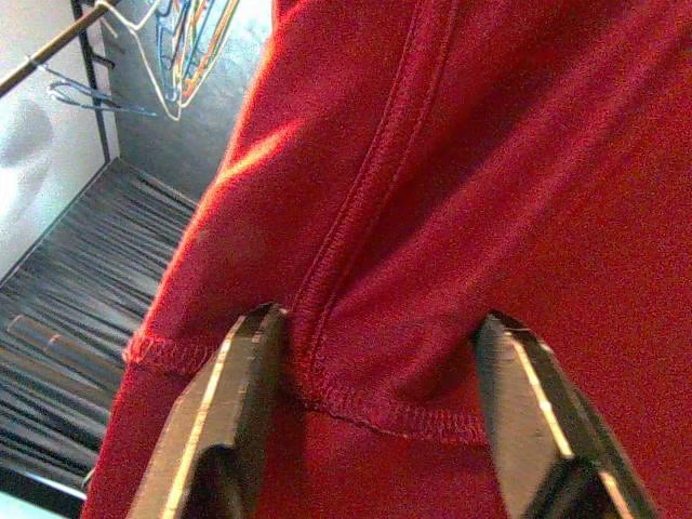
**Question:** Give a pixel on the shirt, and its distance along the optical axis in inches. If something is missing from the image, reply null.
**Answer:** column 486, row 163, 3.9 inches

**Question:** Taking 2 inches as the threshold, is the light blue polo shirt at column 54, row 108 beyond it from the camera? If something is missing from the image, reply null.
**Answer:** null

